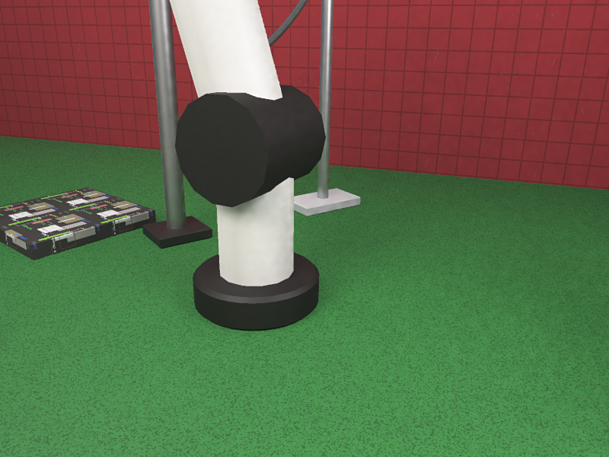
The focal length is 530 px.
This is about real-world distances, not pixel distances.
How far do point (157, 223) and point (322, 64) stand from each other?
32.7cm

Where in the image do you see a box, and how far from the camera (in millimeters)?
(68,221), 706 millimeters

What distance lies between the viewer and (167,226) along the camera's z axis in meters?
0.703

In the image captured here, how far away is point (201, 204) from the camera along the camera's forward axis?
33.48 inches

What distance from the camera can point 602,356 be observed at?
1.505ft

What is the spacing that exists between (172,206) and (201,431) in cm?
37.7

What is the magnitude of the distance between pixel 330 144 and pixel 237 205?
25.72 inches

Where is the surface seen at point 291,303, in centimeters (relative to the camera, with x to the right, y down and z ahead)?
(-1.2, 6.9, 49.0)

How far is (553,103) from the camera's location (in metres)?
0.943

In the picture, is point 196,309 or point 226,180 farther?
point 196,309

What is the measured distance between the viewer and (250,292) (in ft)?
1.605

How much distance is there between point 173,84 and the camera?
25.21 inches

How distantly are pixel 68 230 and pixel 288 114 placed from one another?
371mm

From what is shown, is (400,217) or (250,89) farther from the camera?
(400,217)

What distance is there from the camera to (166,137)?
0.657 metres

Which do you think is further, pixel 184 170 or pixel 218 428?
pixel 184 170

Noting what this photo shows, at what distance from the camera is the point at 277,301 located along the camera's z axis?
1.580 feet

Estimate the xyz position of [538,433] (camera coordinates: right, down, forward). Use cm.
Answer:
(16.3, 14.3, 36.9)
